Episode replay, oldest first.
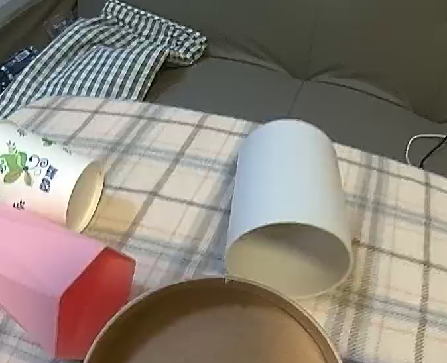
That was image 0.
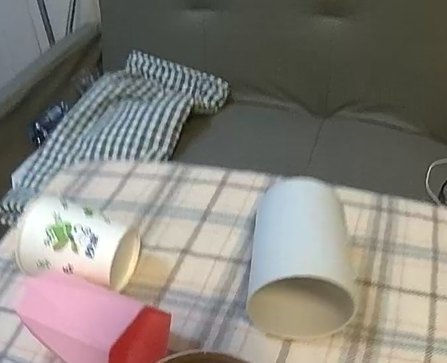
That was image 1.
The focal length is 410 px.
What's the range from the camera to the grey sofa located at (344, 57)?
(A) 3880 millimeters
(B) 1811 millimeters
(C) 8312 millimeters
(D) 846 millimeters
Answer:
D
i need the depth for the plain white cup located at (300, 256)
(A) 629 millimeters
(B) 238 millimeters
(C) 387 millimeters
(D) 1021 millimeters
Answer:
B
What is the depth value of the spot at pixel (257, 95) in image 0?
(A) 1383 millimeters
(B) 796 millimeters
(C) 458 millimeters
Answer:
B
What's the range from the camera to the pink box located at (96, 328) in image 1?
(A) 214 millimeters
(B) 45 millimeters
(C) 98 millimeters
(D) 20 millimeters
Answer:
A
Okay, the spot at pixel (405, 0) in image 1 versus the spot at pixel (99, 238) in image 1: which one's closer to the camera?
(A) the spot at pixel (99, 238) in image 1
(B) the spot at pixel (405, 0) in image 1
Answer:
A
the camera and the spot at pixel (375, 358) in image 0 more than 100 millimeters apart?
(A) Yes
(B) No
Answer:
A
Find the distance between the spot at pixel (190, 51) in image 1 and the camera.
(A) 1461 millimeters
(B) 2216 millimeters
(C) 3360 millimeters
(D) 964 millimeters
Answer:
D
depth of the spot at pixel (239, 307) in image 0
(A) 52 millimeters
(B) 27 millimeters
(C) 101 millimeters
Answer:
C
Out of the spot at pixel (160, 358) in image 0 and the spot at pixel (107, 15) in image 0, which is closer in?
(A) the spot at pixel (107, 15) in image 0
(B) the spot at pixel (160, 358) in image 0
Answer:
B
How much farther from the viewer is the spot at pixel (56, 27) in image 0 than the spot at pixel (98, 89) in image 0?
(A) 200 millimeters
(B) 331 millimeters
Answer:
A
